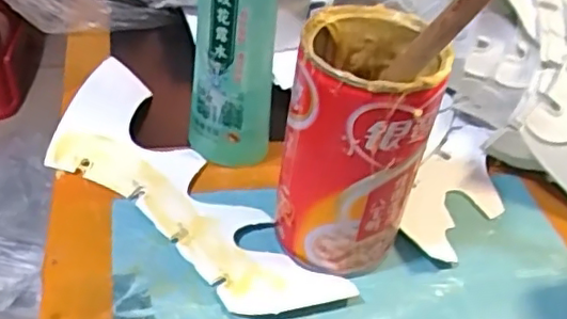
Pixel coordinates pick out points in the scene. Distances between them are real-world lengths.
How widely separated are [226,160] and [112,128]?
70mm

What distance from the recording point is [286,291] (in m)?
0.321

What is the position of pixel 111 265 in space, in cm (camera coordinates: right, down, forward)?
(-8.4, 5.2, 32.7)

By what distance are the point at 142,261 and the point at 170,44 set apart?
20.2cm

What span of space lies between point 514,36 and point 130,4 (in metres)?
0.266

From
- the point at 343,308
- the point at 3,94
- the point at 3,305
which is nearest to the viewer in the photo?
the point at 343,308

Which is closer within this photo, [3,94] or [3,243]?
[3,243]

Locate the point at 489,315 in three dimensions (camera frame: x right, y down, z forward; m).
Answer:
(0.100, 0.075, 0.328)

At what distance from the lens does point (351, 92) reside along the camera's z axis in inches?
10.31

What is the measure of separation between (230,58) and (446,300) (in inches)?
6.40

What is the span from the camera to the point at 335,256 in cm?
32.7

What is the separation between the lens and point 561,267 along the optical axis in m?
0.353

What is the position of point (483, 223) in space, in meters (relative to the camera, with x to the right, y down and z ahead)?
(0.110, 0.035, 0.371)

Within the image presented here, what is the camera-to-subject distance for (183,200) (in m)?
0.361

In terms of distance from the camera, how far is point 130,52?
0.468 meters

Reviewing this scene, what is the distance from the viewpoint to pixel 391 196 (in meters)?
0.303

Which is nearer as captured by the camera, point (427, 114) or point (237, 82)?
point (427, 114)

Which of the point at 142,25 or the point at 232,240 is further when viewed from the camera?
the point at 142,25

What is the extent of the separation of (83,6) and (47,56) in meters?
1.209

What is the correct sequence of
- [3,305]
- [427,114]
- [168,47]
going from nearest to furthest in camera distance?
1. [427,114]
2. [168,47]
3. [3,305]

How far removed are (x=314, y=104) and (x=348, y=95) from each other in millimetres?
18

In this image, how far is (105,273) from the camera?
12.72 inches

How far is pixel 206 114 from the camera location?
372mm
